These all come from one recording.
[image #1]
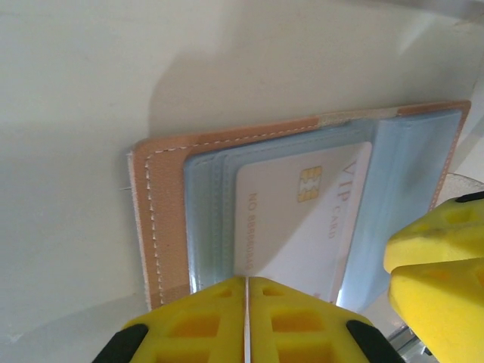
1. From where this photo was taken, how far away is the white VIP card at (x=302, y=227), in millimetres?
Around 101 mm.
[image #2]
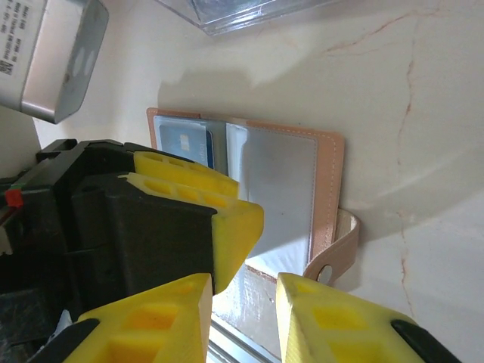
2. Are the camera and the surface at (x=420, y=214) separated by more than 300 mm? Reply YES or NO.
NO.
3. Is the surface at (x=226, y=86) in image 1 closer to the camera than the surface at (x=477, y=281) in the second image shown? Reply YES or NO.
YES.
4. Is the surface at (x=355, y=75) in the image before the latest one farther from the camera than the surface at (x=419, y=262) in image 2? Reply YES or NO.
NO.
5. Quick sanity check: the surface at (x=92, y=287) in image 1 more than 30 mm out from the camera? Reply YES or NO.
YES.
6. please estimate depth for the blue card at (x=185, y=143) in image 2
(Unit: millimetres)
Around 198 mm.
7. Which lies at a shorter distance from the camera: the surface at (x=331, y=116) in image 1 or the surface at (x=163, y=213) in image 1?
The surface at (x=163, y=213) in image 1.
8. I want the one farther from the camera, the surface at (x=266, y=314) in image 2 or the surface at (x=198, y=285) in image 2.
The surface at (x=266, y=314) in image 2.
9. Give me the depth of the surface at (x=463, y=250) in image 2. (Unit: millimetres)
Around 123 mm.
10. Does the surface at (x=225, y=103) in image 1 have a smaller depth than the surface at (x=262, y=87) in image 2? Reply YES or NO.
YES.
